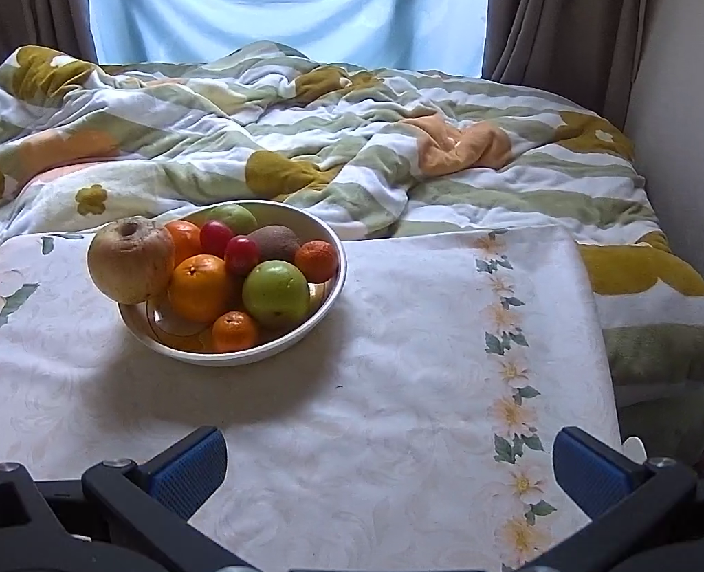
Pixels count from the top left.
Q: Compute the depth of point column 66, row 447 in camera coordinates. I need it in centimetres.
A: It's roughly 32.7cm from the lens.
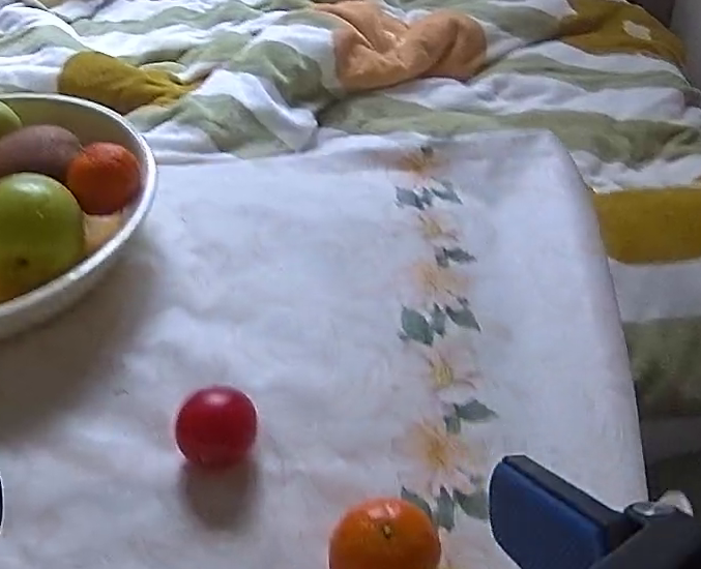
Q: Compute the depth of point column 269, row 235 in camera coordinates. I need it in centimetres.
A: It's roughly 38.0cm from the lens.
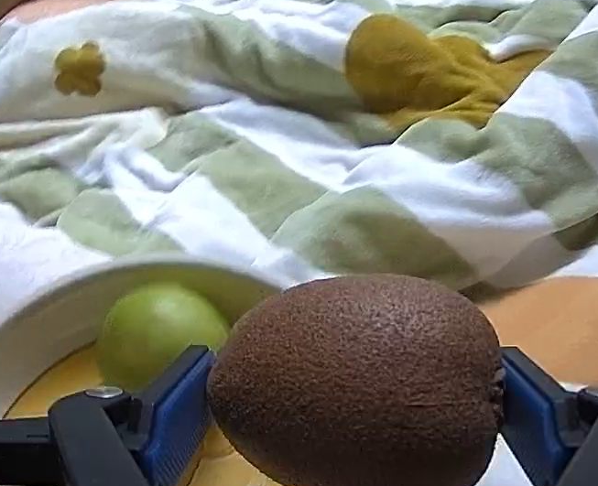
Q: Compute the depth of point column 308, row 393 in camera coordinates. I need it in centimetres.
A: It's roughly 11.3cm from the lens.
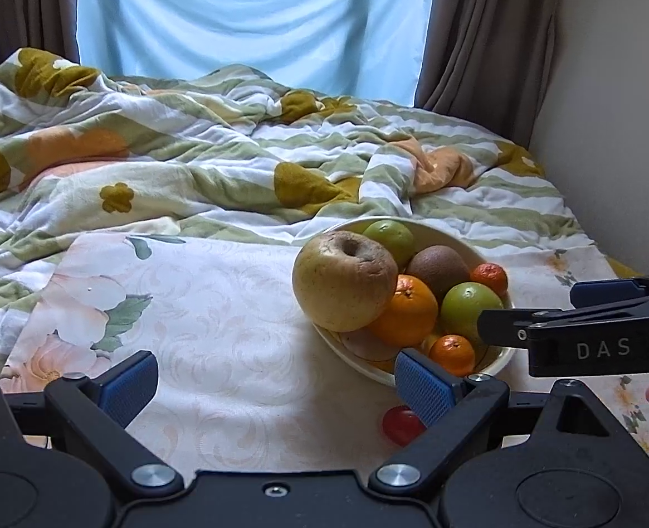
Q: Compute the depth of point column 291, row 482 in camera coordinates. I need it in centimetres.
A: It's roughly 6.1cm from the lens.
